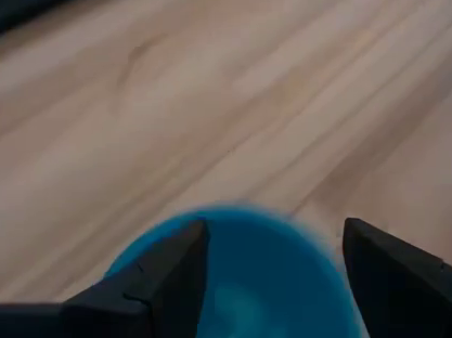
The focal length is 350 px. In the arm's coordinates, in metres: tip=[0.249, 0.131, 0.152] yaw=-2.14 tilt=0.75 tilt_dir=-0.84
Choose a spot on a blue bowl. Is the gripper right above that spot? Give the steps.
Blue bowl: pixel (249, 293)
Going straight down, the gripper lands at: (216, 277)
Gap right in the picture: about 0.024 m
Gap up in the picture: about -0.010 m
Picture right, in the arm's axes = (cos(yaw), sin(yaw)) = (cos(-2.14), sin(-2.14)) = (-0.539, -0.842)
Picture up, in the arm's axes = (-sin(yaw), cos(yaw)) = (0.842, -0.539)
Move = gap right * picture right + gap up * picture up = 0.024 * (-0.539, -0.842) + (-0.010) * (0.842, -0.539) = (-0.021, -0.015) m
New position = tip + move = (0.249, 0.131) + (-0.021, -0.015) = (0.228, 0.116) m
Distance to move = sqrt((-0.021)^2 + (-0.015)^2) = 0.026 m
Lined up (within 0.02 m)? 0.026 >= 0.02, so no
